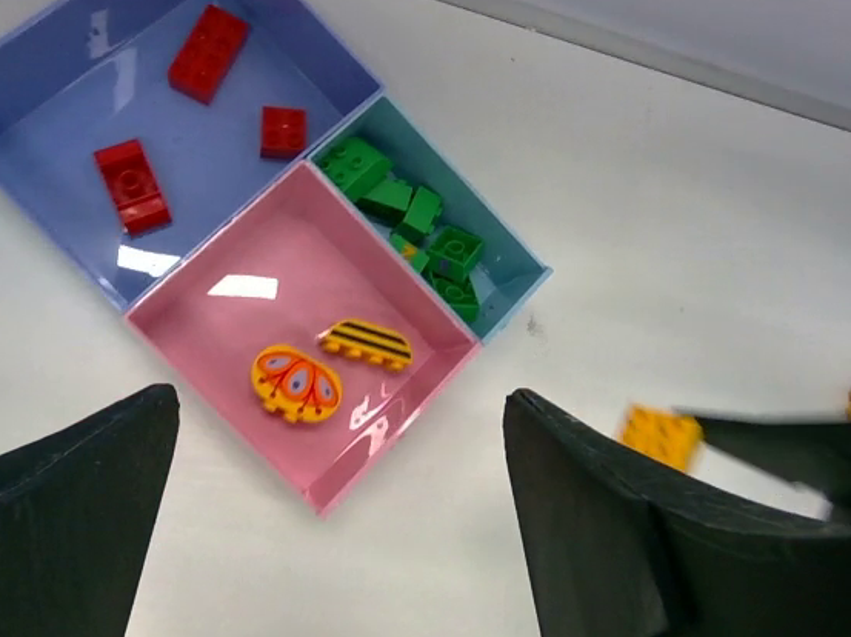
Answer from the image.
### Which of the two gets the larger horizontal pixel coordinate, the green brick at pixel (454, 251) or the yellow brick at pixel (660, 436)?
The yellow brick.

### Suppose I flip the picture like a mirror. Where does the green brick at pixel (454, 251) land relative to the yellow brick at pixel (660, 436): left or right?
Right.

